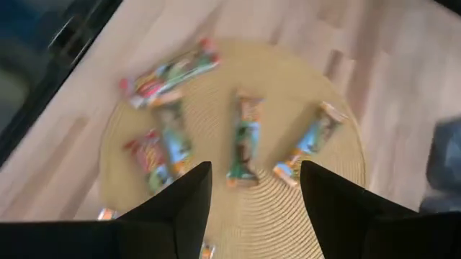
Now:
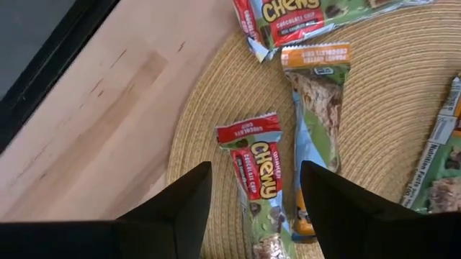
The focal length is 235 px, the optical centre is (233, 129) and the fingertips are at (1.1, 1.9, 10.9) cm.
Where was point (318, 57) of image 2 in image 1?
[167, 99]
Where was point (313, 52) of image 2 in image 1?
[165, 96]
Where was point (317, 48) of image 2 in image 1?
[166, 94]
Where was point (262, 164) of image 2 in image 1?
[148, 153]
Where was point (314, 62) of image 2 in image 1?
[166, 101]
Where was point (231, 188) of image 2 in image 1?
[134, 174]
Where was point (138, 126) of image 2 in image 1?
[76, 157]
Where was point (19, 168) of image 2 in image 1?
out of view
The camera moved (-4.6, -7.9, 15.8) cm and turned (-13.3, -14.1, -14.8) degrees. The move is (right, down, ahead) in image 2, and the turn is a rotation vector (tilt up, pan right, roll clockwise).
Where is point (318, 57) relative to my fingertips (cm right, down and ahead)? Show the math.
Same point in image 1: (167, 99)
Lens distortion: small
Without the rotation = (167, 99) rotated by (13.3, 14.1, 14.8) degrees = (241, 34)
Disparity in x = 241 - 318 = -77 px
Pixels from centre = 241 - 233 = 8 px
Depth = (focal length * move right - pixels from centre * move ahead) / disparity = (235 * (-4.6) - 8 * 15.8) / (-77) = (-1081 - 126.4) / (-77) = -1207.4 / (-77) = 15.7 cm
Right of the camera = (x - centre x) * depth / focal length = (318 - 233) * 15.7 / 235 = 5.7 cm
Down from the camera = (y - centre y) * depth / focal length = (57 - 129) * 15.7 / 235 = -4.8 cm
Offset = (right, down, depth) - fingertips = (5.7, -4.8, 15.7) - (1.1, 1.9, 10.9) = (4.6, -6.7, 4.8) cm
Would closing now pinch that exact spot? no
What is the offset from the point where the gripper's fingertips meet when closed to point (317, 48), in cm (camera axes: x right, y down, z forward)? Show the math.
Same point in image 1: (166, 94)
Lens distortion: small
Without the rotation = (166, 94) rotated by (13.3, 14.1, 14.8) degrees = (241, 28)
Disparity in x = 241 - 317 = -76 px
Pixels from centre = 241 - 233 = 8 px
Depth = (focal length * move right - pixels from centre * move ahead) / disparity = (235 * (-4.6) - 8 * 15.8) / (-76) = (-1081 - 126.4) / (-76) = -1207.4 / (-76) = 15.9 cm
Right of the camera = (x - centre x) * depth / focal length = (317 - 233) * 15.9 / 235 = 5.7 cm
Down from the camera = (y - centre y) * depth / focal length = (48 - 129) * 15.9 / 235 = -5.5 cm
Offset = (right, down, depth) - fingertips = (5.7, -5.5, 15.9) - (1.1, 1.9, 10.9) = (4.6, -7.4, 5.0) cm
Would closing now pinch that exact spot? no
